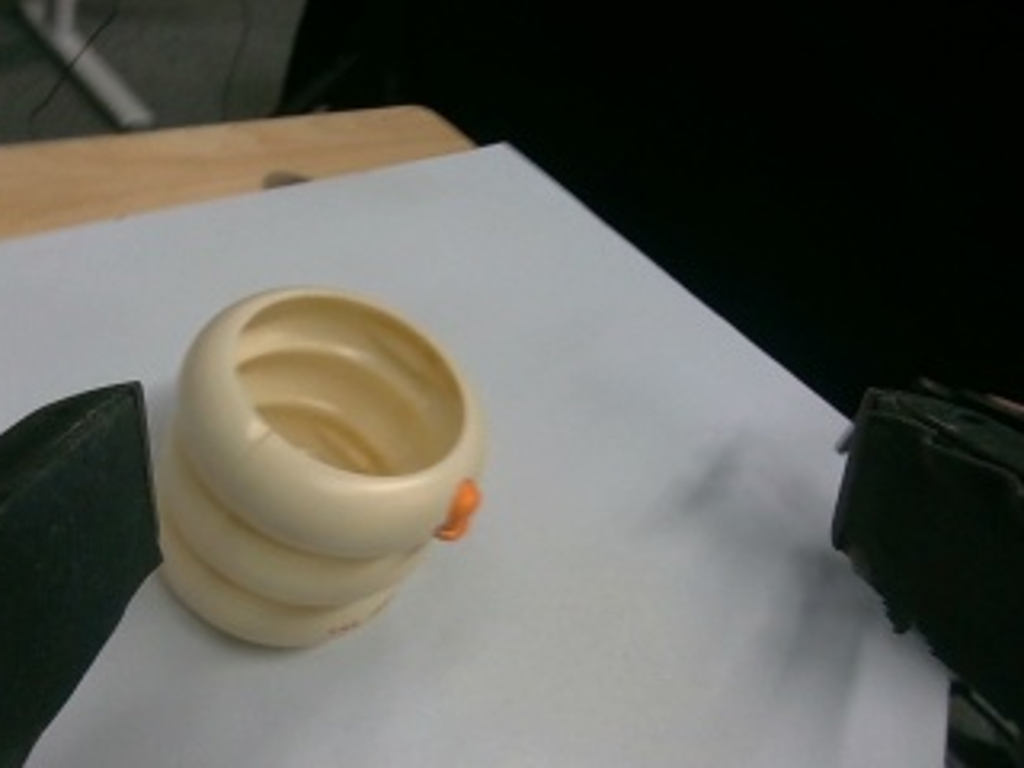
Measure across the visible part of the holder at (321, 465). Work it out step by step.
Actual size ≈ 12.7 cm
Edges: (305, 647), (330, 292)
Apparent size = √((330 - 305)² + (647 - 292)²) = 356 px
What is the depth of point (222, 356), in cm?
20.7
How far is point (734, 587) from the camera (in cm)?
37.8
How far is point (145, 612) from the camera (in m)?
0.247
